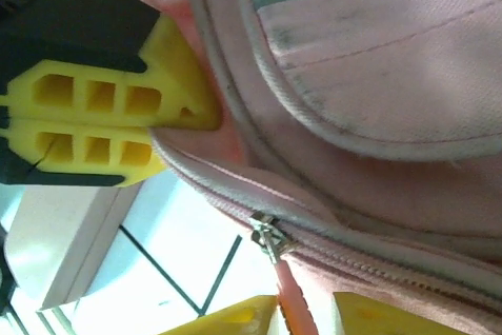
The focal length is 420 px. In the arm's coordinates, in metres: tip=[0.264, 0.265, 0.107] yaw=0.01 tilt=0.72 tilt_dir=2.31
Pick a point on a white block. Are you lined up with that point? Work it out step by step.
White block: at (63, 242)
Spot straight below the gripper: (306, 313)
Offset right in the picture ≈ -0.222 m
Offset up in the picture ≈ -0.006 m (as if seen from straight overhead; perspective puts the point's pixel above the landing spot)
Picture right, in the arm's axes = (cos(yaw), sin(yaw)) = (cos(0.01), sin(0.01)) = (1.000, 0.010)
Picture up, in the arm's axes = (-sin(yaw), cos(yaw)) = (-0.010, 1.000)
Move = offset right × picture right + offset up × picture up = -0.222 × (1.000, 0.010) + (-0.006) × (-0.010, 1.000) = (-0.222, -0.008) m
New position = tip + move = (0.264, 0.265) + (-0.222, -0.008) = (0.042, 0.257) m
Distance to move = √((-0.222)² + (-0.008)²) = 0.222 m
Lined up (within 0.02 m)? 0.222 ≥ 0.02, so no
